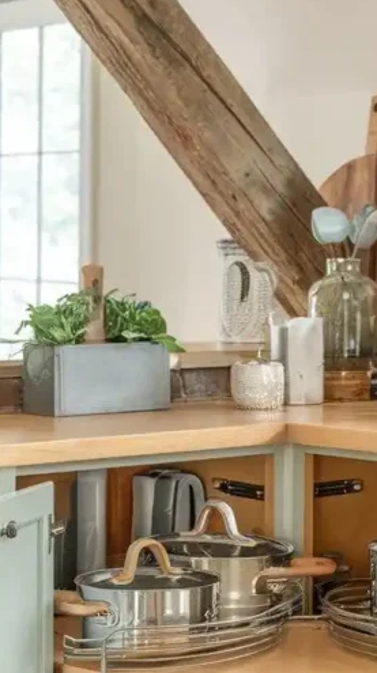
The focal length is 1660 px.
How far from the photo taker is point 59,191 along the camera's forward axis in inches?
226

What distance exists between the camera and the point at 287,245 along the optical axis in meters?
3.92

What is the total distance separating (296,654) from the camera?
2921 mm

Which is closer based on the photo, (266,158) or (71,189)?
(266,158)

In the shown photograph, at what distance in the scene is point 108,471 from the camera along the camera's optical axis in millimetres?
3255

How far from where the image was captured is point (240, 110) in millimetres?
3896

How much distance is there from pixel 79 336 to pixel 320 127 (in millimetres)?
1108

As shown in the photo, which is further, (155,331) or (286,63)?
(286,63)

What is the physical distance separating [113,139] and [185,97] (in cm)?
160

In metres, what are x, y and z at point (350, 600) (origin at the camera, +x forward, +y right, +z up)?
(3.27, 0.32, -0.53)

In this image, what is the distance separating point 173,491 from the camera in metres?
3.23

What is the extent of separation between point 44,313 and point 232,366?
0.51 meters

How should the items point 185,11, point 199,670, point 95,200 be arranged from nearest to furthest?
point 199,670, point 185,11, point 95,200

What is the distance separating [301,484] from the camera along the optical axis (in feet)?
10.5

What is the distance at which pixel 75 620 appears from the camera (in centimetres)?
305

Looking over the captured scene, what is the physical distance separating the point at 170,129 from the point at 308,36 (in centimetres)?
42

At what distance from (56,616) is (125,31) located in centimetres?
141

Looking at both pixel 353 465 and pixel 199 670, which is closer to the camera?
pixel 199 670

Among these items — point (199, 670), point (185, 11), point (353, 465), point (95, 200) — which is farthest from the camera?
point (95, 200)

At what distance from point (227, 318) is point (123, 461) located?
111 cm

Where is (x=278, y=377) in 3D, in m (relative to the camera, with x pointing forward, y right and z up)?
(3.39, 0.18, -0.08)

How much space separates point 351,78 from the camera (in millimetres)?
3973

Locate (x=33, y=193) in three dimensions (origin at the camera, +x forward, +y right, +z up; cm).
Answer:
(589, -54, 50)
